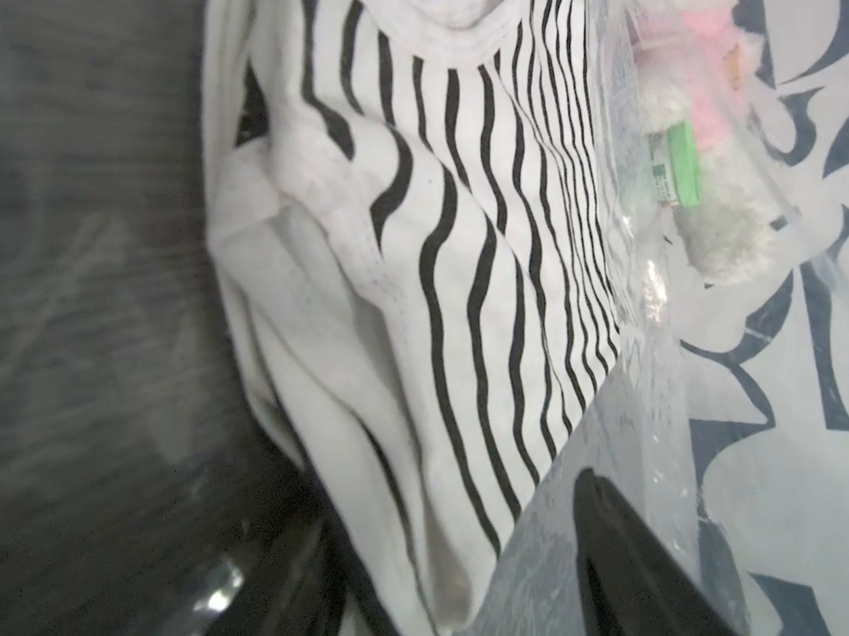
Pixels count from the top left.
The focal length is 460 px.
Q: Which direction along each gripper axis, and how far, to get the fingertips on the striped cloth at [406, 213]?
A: Left: 0.3 in / up: 2.0 in / forward: 1.1 in
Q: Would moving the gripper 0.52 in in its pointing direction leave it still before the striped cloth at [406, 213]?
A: Yes
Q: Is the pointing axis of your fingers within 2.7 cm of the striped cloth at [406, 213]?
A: No
